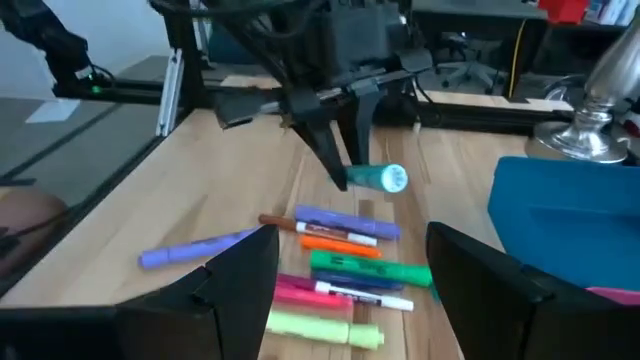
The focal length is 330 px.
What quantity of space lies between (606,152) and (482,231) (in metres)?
0.262

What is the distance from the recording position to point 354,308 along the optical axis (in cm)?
29.4

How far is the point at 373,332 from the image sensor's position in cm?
26.1

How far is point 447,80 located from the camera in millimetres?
3126

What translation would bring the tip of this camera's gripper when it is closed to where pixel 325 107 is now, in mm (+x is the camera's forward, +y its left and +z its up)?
(155, 11, 77)

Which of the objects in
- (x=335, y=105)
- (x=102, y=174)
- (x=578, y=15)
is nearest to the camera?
(x=335, y=105)

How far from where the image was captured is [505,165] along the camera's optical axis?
0.387m

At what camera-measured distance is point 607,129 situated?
48.3 cm

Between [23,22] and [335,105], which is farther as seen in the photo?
[23,22]

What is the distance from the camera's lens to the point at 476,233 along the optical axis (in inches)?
14.88

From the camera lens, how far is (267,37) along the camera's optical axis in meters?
0.250

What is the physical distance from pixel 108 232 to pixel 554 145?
2.016ft

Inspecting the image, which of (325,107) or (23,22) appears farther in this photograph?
(23,22)

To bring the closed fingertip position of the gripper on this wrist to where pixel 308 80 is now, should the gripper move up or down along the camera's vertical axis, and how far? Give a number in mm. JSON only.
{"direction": "up", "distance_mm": 95}

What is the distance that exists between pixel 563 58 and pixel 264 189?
12.202 feet

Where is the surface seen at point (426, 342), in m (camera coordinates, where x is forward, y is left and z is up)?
(0.271, -0.084, -0.137)

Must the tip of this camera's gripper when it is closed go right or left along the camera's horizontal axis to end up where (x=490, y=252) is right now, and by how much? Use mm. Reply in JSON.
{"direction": "right", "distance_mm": 31}

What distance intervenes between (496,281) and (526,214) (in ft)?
0.939

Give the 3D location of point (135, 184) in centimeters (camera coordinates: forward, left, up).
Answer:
(42.7, 25.4, -0.6)

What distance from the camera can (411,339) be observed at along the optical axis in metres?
0.273

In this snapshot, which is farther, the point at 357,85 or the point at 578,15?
the point at 578,15

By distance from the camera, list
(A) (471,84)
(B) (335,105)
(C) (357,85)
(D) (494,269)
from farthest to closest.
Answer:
(A) (471,84), (B) (335,105), (C) (357,85), (D) (494,269)

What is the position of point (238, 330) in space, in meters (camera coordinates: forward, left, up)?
(0.070, 0.019, -0.033)

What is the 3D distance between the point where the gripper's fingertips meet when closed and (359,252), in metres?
0.240

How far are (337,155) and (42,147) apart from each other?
240.7cm

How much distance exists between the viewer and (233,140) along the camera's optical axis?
1.740 feet

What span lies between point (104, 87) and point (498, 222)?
73.3 centimetres
